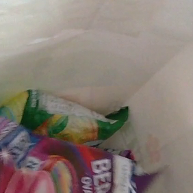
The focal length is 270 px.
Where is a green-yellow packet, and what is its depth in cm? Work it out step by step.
Pixel: (63, 115)
Edge pixels: (0, 106), (120, 128)
Span in pixels = √((120 - 0)² + (128 - 106)²) = 122 px
Physical span ≈ 10.2 cm
Depth = focal length · physical span / span in pixels = 270 · 10.2 / 122 = 22.6 cm
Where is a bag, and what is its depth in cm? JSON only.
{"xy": [104, 33], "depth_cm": 16.9}
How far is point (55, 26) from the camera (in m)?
0.147
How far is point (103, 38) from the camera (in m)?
0.174
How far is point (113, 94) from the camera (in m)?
0.235
